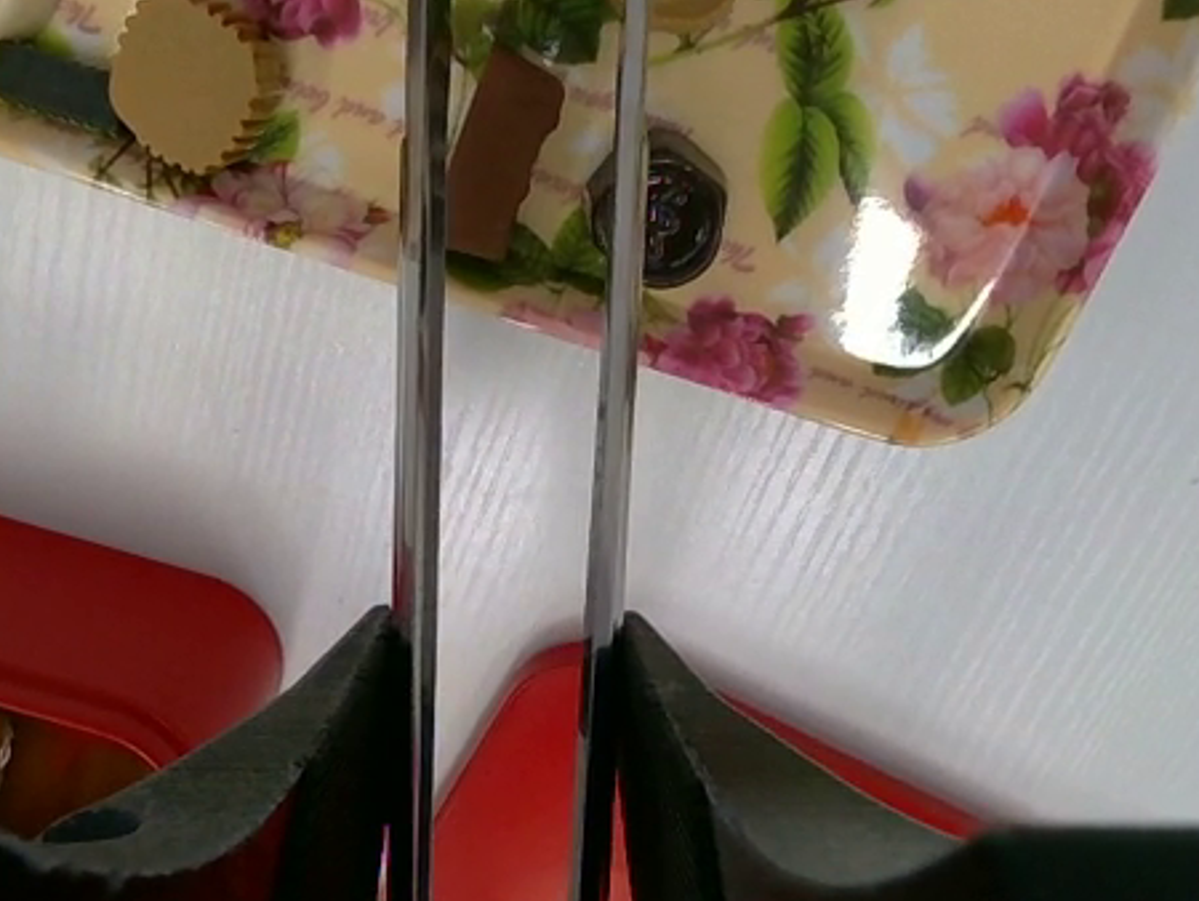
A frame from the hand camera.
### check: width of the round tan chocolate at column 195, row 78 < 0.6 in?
No

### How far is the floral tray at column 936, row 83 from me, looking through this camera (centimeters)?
19.1 cm

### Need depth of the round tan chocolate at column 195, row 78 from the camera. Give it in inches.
7.2 in

